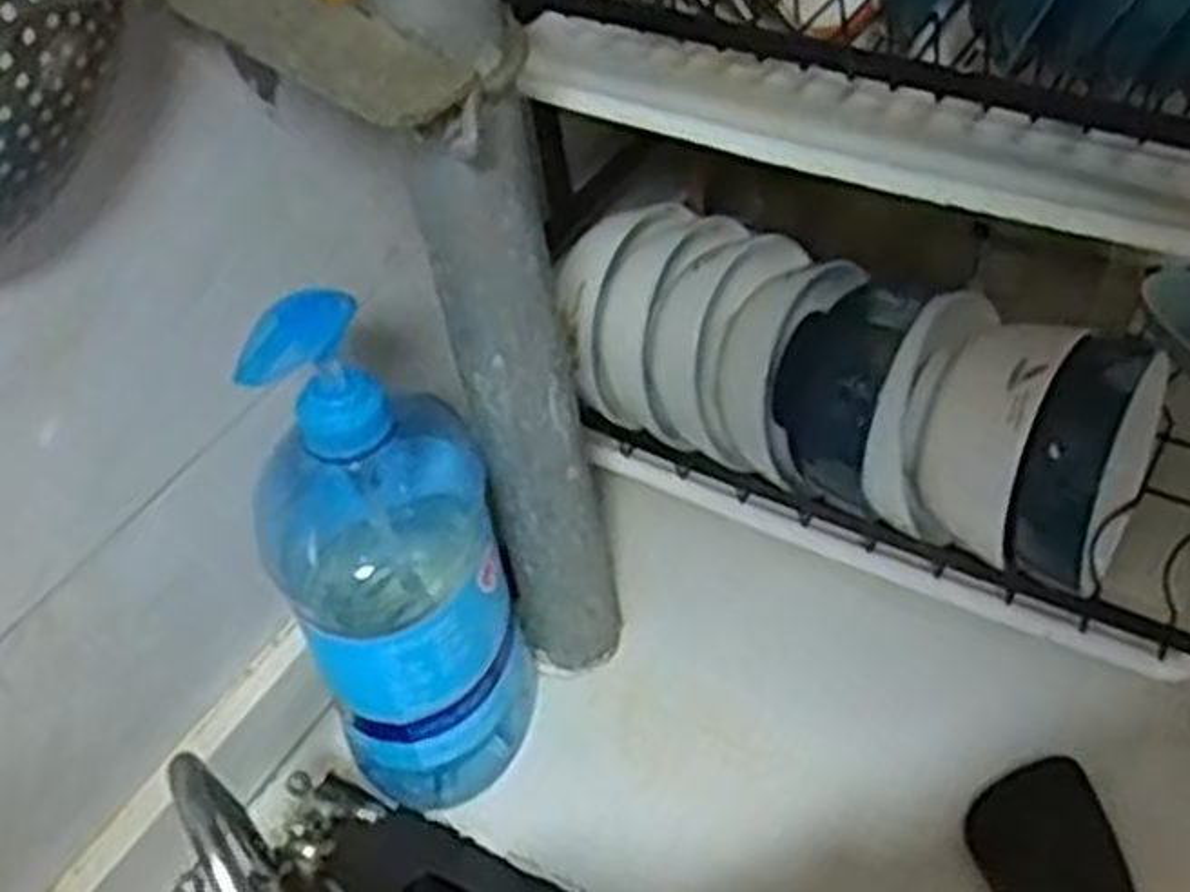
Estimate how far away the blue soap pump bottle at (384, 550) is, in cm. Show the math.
Endpoints: (312, 289), (444, 810)
True size: about 24.3 cm
Size in pixels = sqrt((444 - 312)^2 + (810 - 289)^2) = 537 px
Focal length: about 1310 px
Depth = focal length * true size / size in pixels = 1310 * 24.3 / 537 = 59.3 cm
